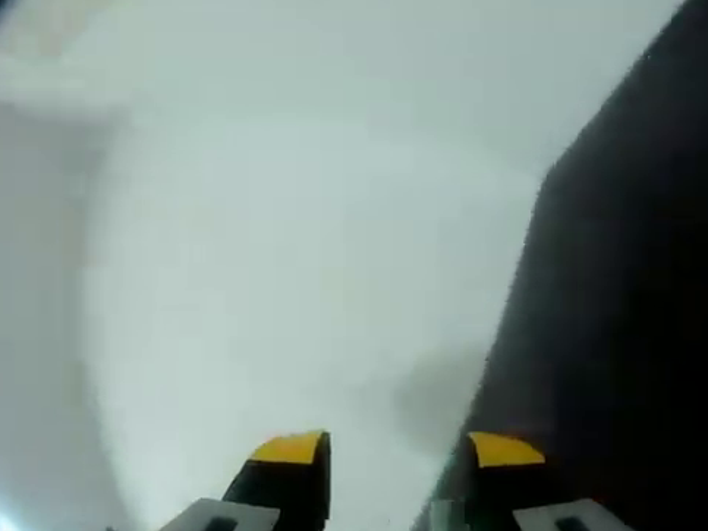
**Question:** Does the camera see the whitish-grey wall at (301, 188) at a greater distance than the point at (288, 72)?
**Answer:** Yes.

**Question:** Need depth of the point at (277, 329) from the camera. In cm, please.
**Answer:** Close to 65.8cm.

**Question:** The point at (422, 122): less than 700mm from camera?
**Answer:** Yes.

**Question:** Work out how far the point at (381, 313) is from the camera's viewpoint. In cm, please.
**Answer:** Depth: 58.2cm.

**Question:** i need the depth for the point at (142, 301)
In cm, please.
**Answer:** About 83.9cm.

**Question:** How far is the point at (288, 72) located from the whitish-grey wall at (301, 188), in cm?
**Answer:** Just about 30.4cm.

